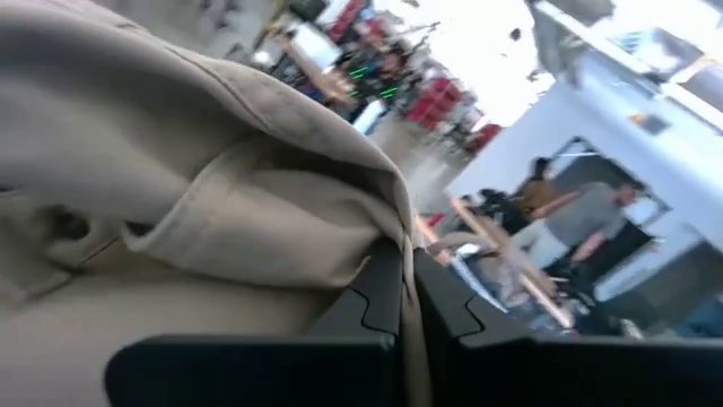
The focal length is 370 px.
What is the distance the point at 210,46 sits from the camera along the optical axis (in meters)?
3.436

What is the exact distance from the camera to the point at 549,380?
0.116ft

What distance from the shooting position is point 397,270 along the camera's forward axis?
8.4 centimetres

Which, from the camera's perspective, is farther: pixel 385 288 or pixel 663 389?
pixel 385 288

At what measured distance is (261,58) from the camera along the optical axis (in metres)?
3.455

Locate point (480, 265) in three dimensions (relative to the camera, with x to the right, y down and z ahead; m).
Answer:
(0.445, 0.223, 1.357)

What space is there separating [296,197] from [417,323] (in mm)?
55

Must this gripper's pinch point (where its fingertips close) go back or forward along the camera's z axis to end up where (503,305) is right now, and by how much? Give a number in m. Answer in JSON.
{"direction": "forward", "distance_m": 1.188}

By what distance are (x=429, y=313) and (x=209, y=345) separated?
45mm

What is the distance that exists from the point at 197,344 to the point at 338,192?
0.080 m

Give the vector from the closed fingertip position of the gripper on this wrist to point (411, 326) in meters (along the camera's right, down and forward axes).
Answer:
(0.001, 0.009, -0.027)

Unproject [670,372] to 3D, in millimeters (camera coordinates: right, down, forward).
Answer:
(30, 16, 35)

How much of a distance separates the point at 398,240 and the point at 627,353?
7.3cm

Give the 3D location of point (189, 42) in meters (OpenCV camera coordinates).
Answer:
(-1.534, -1.453, 3.249)

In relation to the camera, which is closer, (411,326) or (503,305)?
(411,326)

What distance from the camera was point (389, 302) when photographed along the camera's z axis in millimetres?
69

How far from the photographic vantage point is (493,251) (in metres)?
1.354

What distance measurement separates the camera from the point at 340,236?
0.110m

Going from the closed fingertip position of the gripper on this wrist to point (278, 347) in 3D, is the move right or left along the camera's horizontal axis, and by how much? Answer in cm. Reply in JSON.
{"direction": "left", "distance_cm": 1.8}

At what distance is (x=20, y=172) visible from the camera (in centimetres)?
10.0

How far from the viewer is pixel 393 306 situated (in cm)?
6.7

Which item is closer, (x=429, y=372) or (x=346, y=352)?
(x=346, y=352)

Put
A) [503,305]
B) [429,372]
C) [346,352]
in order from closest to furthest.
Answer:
[346,352]
[429,372]
[503,305]

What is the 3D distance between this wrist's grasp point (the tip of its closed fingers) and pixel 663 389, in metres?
0.076

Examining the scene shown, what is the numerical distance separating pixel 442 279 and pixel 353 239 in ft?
0.125

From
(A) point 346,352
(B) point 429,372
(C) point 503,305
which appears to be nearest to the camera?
(A) point 346,352

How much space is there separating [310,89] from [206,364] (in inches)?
131.79
